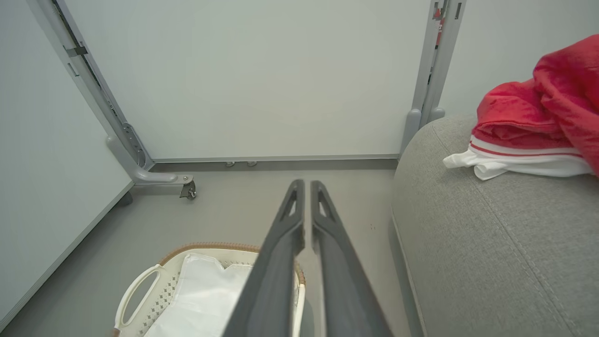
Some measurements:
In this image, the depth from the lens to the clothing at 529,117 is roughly 23.9 cm.
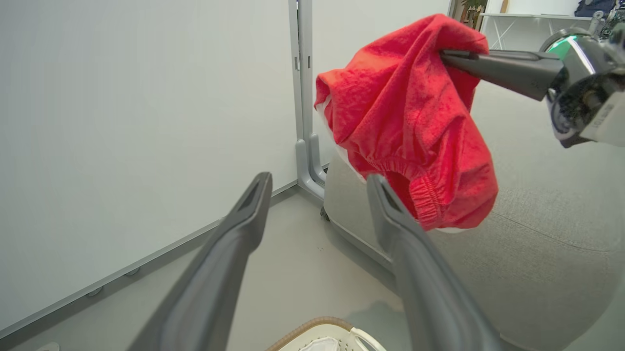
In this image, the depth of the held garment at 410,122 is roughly 17.6 cm.
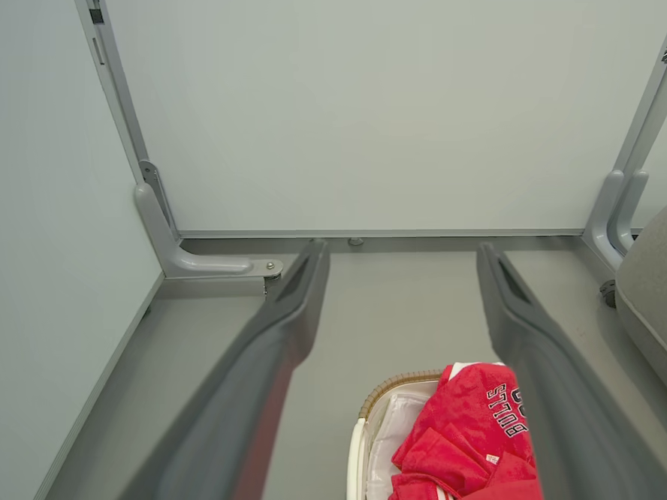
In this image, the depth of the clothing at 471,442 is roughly 42.4 cm.
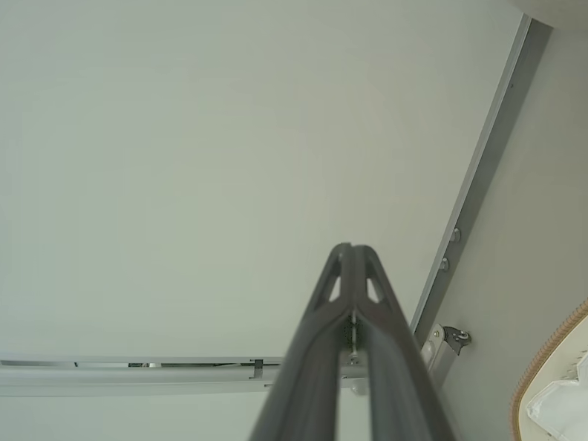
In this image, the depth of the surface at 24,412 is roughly 77.7 cm.
